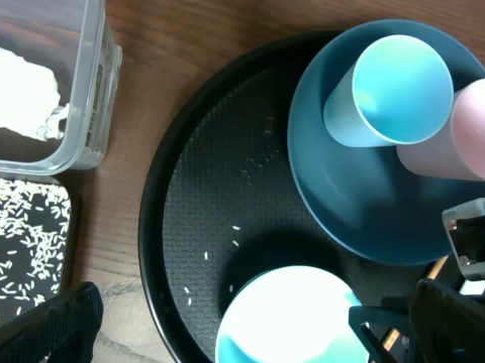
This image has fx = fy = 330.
which object is farther from the fingertips, the white tissue or the round black tray @ (221, 198)? just the name please.
The white tissue

If you start at the dark-blue plate @ (377, 206) and move toward the white tissue in the picture, do you go down or up?
Up

Which side of the image would the pink cup @ (482, 149) move toward on its way to the light-blue cup @ (388, 107), the left or the right?
Left

On the screen, to get to the light-blue cup @ (388, 107), which vertical direction does the round black tray @ (221, 198) need to take?
Up

Would the gripper's fingertips pass the light-blue cup @ (388, 107) on a forward move of 84mm? (Y/N)
N

which way does the dark-blue plate @ (377, 206) need to move to get to the pink cup @ (482, 149)? left or right?
Right

On screen, relative to the dark-blue plate @ (377, 206), is the pink cup @ (482, 149) up or down?
Up

